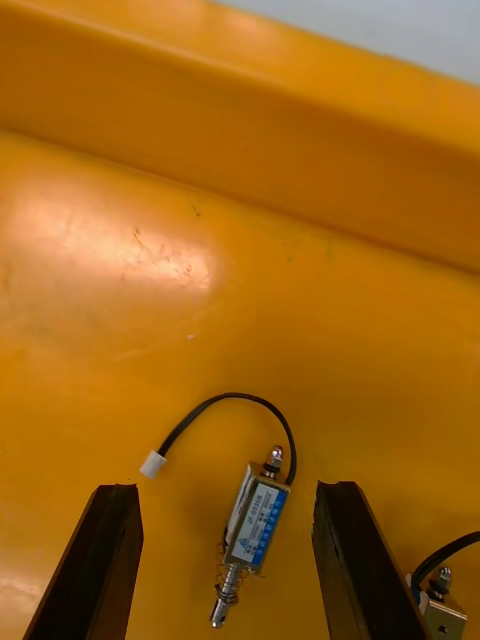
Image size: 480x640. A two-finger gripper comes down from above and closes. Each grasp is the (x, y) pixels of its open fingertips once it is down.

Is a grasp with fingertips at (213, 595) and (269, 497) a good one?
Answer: No

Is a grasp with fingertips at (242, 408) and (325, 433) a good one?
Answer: No

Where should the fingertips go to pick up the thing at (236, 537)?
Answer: [[197, 512], [294, 546]]

